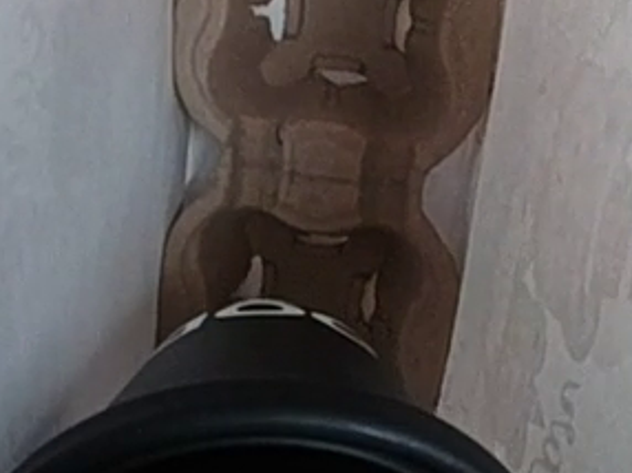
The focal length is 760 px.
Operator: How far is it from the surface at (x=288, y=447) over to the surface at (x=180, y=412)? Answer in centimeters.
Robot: 1.3cm
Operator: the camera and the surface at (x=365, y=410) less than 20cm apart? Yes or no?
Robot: Yes
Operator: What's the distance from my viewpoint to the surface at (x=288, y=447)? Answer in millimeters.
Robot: 83mm
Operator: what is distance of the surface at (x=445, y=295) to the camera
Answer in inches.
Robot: 10.2in
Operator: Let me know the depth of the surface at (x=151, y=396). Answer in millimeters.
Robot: 85mm
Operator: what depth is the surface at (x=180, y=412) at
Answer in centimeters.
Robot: 8.3cm
